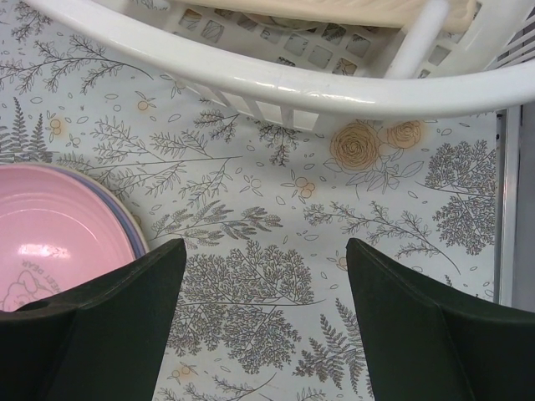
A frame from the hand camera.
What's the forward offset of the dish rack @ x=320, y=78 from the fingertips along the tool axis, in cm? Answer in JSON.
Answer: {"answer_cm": 1.7}
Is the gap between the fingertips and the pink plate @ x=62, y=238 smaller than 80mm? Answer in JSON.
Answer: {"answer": false}
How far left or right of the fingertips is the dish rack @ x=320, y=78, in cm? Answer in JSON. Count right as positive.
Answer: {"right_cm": 1.8}
